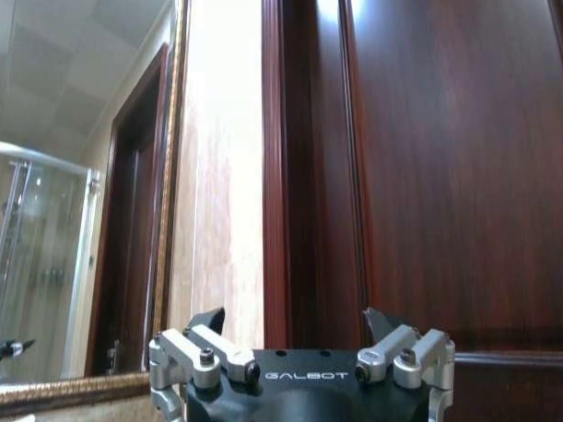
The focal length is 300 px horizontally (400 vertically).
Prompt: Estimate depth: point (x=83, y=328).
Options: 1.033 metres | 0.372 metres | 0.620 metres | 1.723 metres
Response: 1.723 metres

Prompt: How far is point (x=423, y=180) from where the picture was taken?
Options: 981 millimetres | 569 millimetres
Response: 569 millimetres

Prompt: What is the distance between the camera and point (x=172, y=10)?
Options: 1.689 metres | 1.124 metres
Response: 1.124 metres

